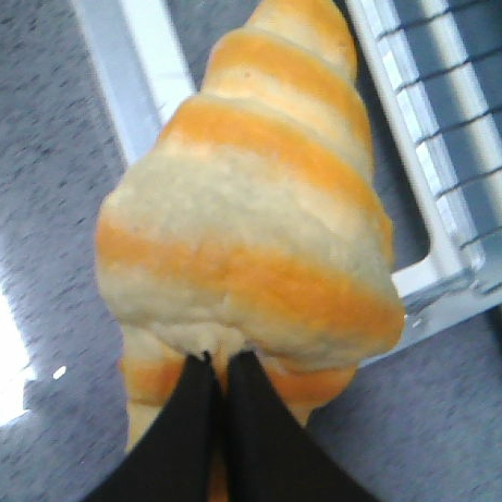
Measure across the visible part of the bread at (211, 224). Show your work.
True size ≈ 7.0 cm
Edges: (95, 245), (376, 195)
Apparent size = sqrt((376 - 95)^2 + (245 - 195)^2) = 285 px
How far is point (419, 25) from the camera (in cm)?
27.9
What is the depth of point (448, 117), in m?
0.28
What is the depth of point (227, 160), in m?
0.12
